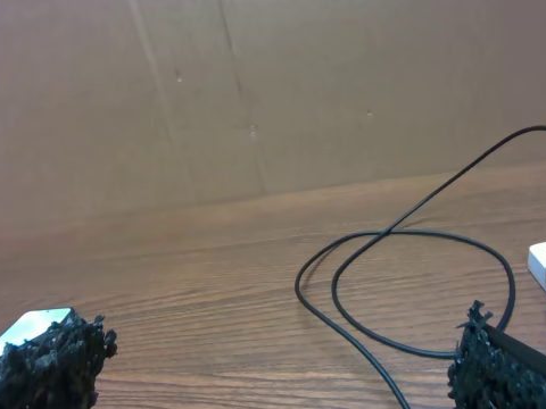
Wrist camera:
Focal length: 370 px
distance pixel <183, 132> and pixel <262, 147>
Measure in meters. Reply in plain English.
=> The real-world distance between pixel <183, 132> and pixel <262, 147> is approximately 0.141 m.
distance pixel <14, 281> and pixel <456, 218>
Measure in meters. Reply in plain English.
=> The real-world distance between pixel <14, 281> and pixel <456, 218> is approximately 0.657 m.
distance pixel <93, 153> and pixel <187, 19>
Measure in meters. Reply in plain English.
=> The real-world distance between pixel <93, 153> and pixel <187, 19> is approximately 0.308 m.
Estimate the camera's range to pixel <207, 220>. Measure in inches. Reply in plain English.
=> In this image, the depth of pixel <207, 220> is roughly 24.5 in.
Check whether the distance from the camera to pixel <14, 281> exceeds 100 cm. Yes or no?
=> no
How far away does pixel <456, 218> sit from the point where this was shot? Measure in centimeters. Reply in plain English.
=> From the viewpoint of this photo, pixel <456, 218> is 45.8 cm away.
